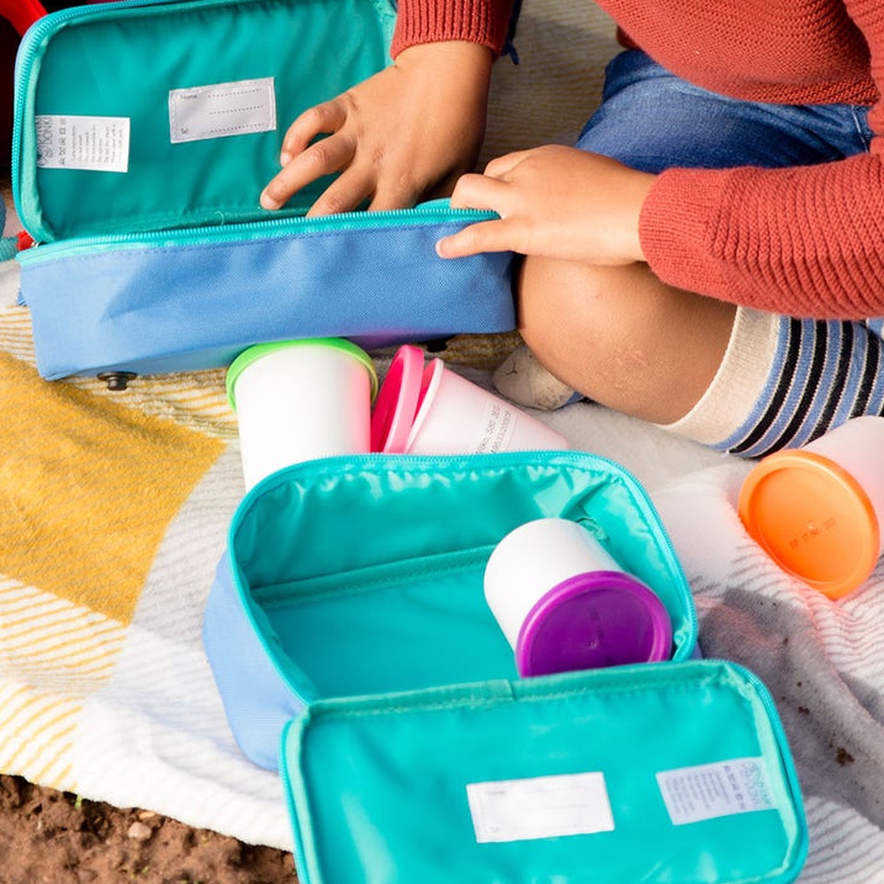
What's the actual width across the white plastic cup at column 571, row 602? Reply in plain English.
Close to 6.0 centimeters.
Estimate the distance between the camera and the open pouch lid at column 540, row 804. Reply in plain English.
Estimated at 102.8 centimeters.
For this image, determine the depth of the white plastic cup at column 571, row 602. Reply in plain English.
Its depth is about 107.7 centimeters.
